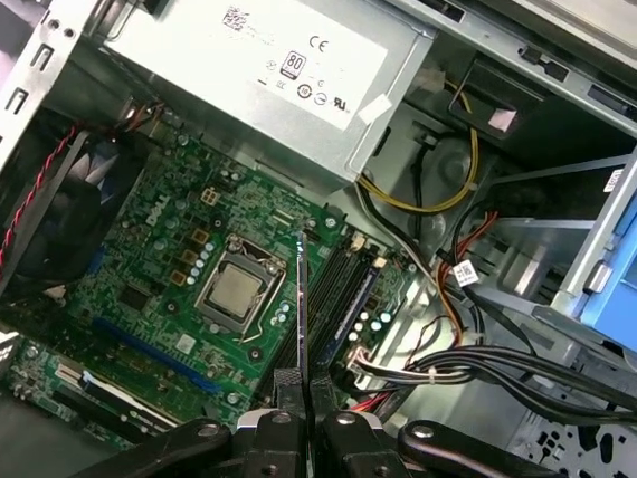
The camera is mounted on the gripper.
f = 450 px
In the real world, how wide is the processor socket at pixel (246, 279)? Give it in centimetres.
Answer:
5.0 cm
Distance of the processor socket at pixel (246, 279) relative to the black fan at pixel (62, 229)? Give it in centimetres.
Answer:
14.4 cm
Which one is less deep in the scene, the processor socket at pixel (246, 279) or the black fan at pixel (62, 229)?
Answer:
the black fan
